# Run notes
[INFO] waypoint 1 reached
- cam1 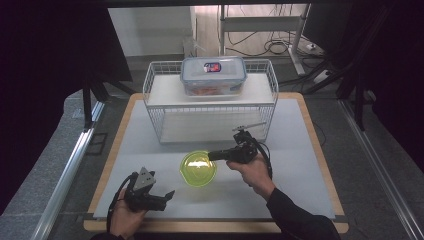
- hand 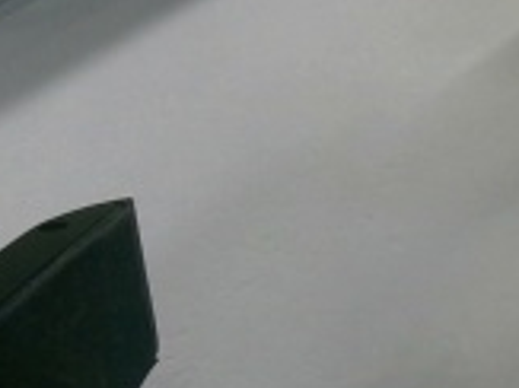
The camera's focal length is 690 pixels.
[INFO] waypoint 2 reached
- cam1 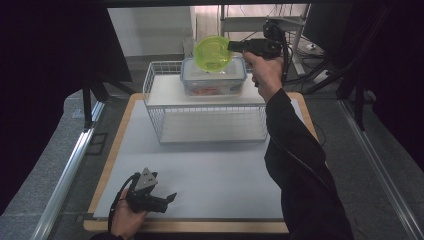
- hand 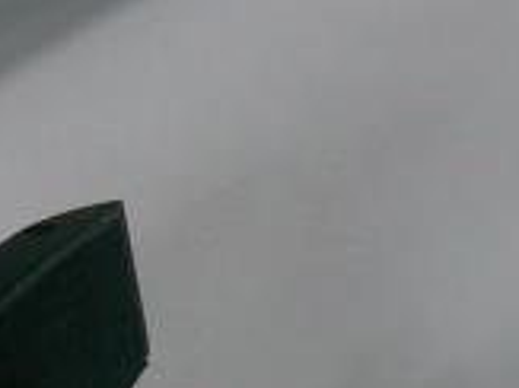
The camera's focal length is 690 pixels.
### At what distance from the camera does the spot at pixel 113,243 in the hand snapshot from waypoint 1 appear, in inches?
Somewhere near 3.7 inches.

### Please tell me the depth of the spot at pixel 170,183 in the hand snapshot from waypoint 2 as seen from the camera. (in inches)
The camera is 6.9 inches from the spot at pixel 170,183 in the hand snapshot from waypoint 2.

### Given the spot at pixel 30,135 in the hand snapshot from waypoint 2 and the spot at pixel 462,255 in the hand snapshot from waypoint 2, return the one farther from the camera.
The spot at pixel 30,135 in the hand snapshot from waypoint 2.

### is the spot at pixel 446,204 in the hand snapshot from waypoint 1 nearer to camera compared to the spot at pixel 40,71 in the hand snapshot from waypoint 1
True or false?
true

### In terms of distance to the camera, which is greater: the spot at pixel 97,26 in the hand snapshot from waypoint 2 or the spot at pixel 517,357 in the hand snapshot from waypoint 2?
The spot at pixel 97,26 in the hand snapshot from waypoint 2 is the more distant one.

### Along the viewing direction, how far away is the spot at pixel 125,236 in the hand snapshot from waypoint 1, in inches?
Roughly 3.8 inches.

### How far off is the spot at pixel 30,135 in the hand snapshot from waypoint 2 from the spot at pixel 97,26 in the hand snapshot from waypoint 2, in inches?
Somewhere around 1.5 inches.

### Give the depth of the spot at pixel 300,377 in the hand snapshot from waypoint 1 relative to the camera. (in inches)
Close to 5.7 inches.

